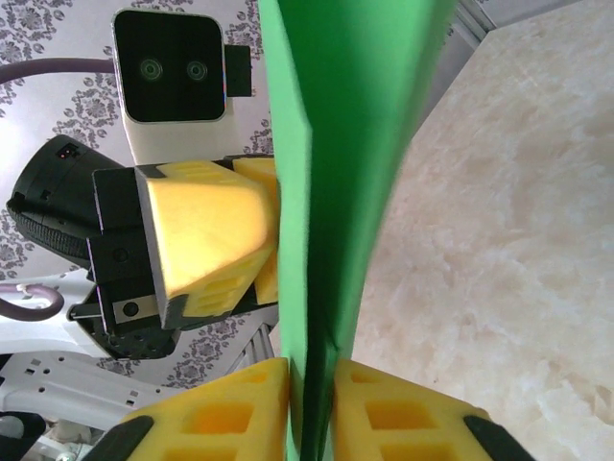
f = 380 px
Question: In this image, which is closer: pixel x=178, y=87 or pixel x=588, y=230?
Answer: Pixel x=178, y=87

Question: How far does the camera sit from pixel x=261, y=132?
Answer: ~69 cm

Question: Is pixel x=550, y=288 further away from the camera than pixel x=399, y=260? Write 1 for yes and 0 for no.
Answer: 0

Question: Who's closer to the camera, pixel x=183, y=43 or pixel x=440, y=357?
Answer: Pixel x=183, y=43

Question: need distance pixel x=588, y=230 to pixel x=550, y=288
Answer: ~6 cm

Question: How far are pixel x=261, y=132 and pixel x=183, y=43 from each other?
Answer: ~55 cm

